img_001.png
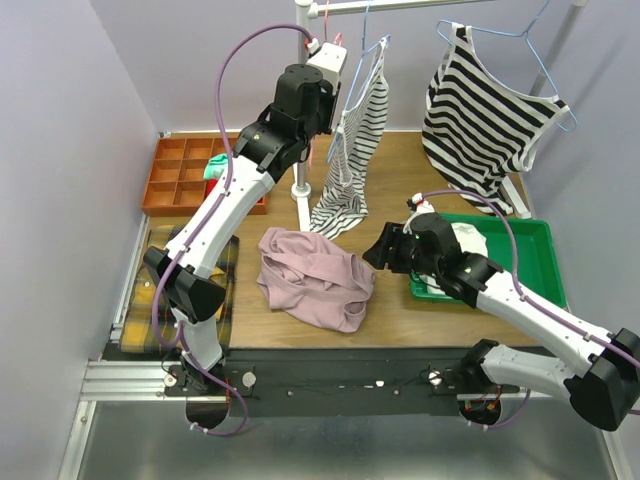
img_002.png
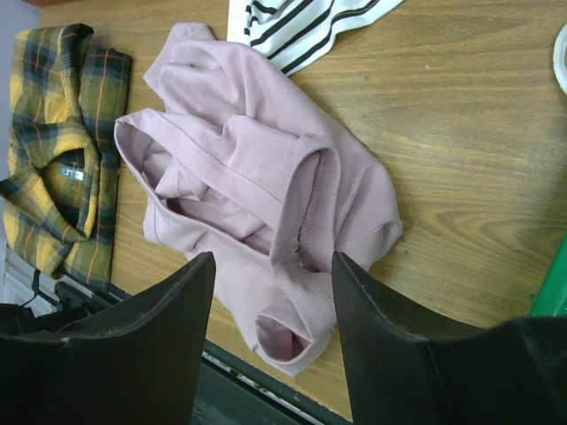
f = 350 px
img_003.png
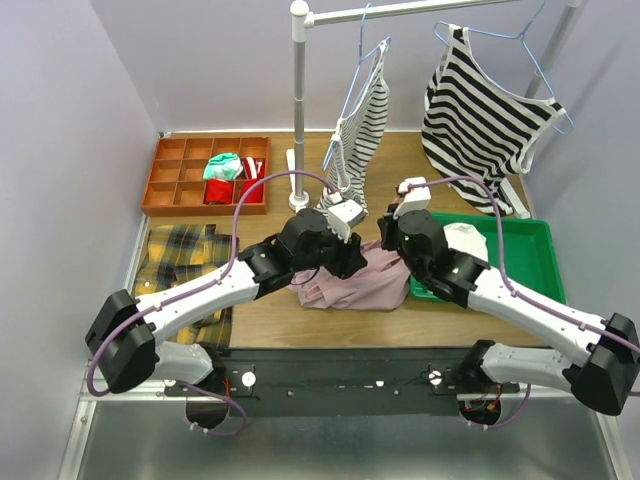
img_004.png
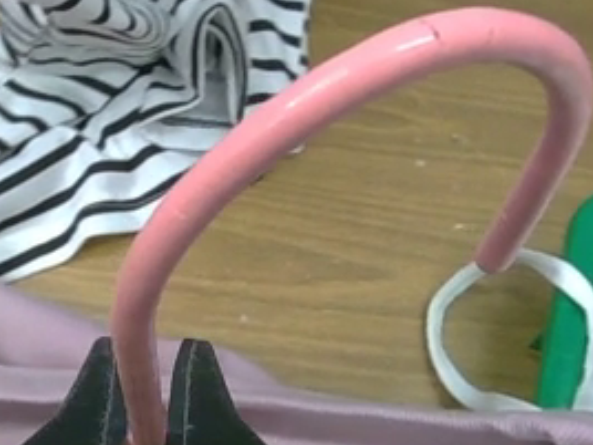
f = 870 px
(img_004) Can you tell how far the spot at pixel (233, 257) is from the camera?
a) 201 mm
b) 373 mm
b
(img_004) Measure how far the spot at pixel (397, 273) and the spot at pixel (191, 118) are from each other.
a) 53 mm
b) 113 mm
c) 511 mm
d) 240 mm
b
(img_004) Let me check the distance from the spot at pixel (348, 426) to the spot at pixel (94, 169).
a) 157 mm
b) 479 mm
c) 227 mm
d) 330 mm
a
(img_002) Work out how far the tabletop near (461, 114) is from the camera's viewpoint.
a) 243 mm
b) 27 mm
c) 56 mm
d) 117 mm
a
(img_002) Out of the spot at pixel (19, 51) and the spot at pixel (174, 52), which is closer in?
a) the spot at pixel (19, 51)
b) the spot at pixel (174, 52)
b
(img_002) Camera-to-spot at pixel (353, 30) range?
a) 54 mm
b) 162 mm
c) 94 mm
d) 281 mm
d
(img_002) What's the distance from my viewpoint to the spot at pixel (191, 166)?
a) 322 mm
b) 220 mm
a
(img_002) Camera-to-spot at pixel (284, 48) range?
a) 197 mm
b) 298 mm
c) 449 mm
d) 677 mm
b
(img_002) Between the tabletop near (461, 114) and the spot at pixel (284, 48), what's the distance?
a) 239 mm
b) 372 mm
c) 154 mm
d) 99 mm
c
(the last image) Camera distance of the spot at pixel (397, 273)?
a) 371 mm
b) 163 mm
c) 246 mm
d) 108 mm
a
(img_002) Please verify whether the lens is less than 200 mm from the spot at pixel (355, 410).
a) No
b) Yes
b
